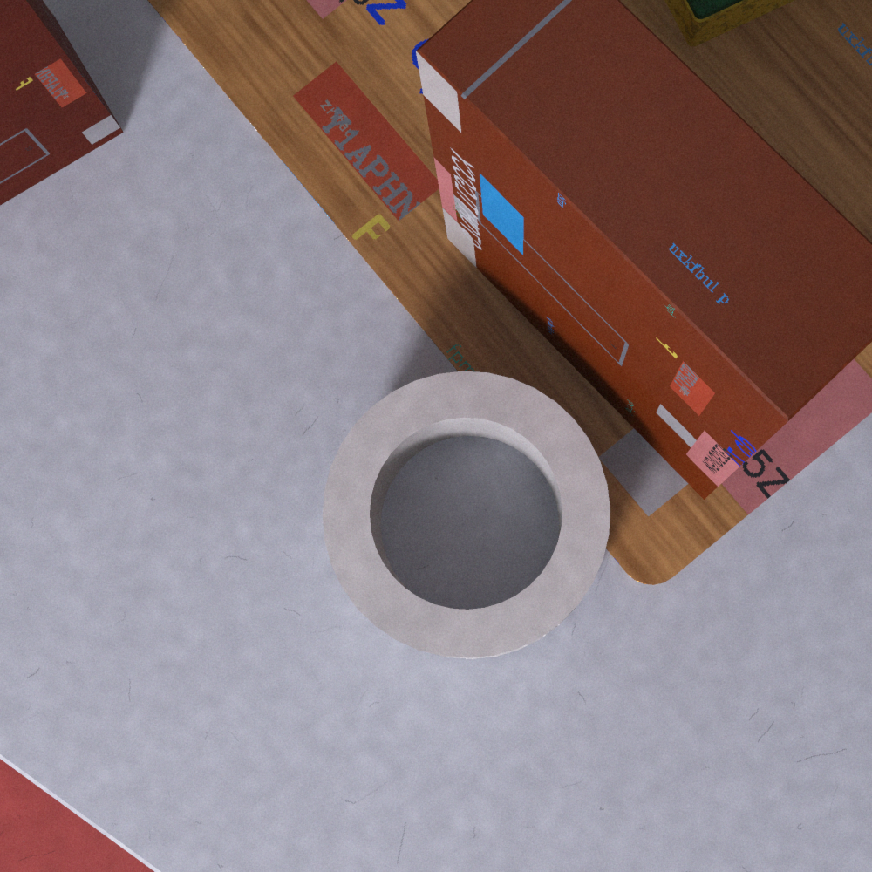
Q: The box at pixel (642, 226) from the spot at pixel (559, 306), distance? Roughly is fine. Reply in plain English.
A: It's about 13 cm.
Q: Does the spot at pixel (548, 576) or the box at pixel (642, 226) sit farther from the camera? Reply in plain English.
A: My answer is the spot at pixel (548, 576).
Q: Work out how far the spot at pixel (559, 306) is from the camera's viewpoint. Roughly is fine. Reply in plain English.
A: Maybe 58 cm.
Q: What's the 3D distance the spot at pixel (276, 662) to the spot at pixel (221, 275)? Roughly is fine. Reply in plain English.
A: It comes to 17 cm.
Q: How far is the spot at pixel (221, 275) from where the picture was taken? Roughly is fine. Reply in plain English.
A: It's roughly 67 cm from the lens.
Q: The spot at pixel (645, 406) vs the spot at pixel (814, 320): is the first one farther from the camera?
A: Yep.
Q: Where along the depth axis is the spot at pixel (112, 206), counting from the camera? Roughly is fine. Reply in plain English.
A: It's about 68 cm away.
